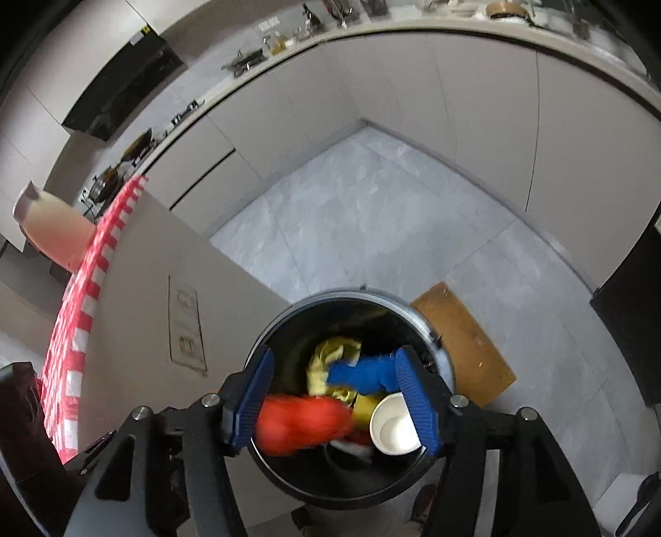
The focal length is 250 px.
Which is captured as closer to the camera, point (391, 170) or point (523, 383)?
point (523, 383)

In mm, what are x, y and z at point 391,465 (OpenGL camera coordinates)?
(70, -214, -239)

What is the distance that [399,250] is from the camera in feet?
3.527

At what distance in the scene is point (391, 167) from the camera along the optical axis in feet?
4.374

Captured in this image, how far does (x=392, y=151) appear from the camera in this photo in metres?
1.395

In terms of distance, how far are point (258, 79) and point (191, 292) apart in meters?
1.424

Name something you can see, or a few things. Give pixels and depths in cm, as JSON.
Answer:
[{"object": "brown mat", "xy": [467, 347], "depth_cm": 40.6}, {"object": "white paper cup", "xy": [393, 430], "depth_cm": 24.1}]

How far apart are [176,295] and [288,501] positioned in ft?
1.378

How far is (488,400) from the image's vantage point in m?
0.346

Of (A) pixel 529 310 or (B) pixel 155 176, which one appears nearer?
(A) pixel 529 310

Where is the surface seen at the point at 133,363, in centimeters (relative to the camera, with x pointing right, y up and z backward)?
(-25.9, -10.2, -24.4)

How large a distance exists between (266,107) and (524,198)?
1510 mm

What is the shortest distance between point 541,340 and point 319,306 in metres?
0.854

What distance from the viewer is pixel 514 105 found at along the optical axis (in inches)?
18.68

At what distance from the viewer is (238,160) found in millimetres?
1475

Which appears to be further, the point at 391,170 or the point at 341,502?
the point at 391,170

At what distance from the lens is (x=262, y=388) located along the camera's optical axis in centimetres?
9.5

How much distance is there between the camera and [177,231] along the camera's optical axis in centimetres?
52.8
